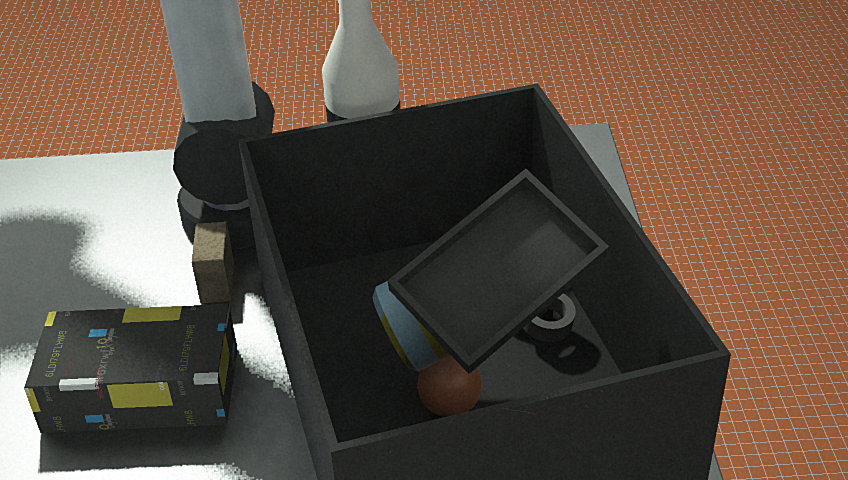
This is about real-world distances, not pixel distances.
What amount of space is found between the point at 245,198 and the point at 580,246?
1.300 ft

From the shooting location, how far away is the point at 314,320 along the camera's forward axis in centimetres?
113.0

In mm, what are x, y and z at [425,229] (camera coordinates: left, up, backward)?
(-2, 11, -1206)

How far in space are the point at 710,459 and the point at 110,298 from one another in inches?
24.23

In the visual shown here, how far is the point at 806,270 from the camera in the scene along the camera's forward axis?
2485 millimetres

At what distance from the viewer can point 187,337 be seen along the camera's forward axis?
3.399 feet

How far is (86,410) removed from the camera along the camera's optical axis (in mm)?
1015

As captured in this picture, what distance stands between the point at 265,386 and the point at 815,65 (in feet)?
8.132

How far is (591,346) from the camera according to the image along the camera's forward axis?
1088mm

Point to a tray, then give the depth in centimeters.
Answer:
(497, 270), 95.2 centimeters

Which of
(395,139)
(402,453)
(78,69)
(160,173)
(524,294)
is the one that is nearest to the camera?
(402,453)

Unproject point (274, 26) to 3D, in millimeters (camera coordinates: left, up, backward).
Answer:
(445, 636, -3423)

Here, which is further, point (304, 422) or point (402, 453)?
point (304, 422)

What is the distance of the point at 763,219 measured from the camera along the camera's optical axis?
2.627m

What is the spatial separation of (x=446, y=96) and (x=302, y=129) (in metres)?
2.020

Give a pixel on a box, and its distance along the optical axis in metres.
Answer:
(133, 368), 1.008 metres

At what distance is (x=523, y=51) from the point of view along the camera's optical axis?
10.680 feet

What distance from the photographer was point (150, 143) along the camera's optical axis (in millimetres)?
2962

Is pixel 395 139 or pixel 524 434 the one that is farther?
pixel 395 139
